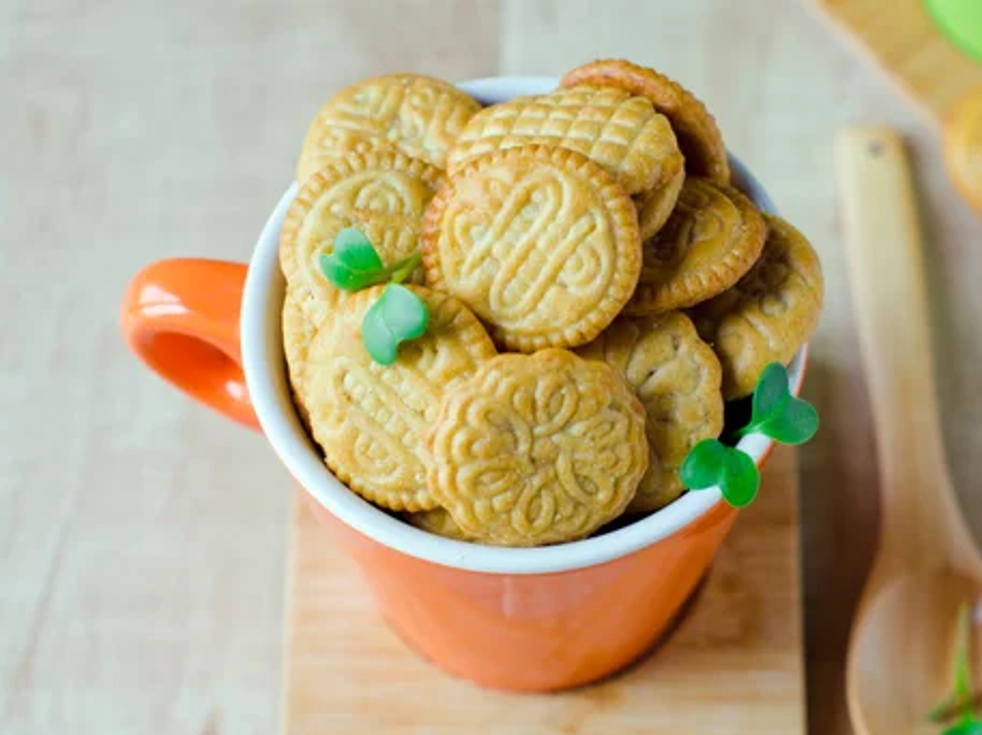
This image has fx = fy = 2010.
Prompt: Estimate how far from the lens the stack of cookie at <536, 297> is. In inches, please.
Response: It's about 11.8 inches away.

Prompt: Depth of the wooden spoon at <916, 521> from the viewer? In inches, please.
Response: Estimated at 16.2 inches.

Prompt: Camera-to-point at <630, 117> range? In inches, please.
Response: Somewhere near 11.9 inches.

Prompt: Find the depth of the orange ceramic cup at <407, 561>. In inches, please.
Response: The depth is 12.4 inches.

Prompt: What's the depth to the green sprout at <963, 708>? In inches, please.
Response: About 15.8 inches from the camera.

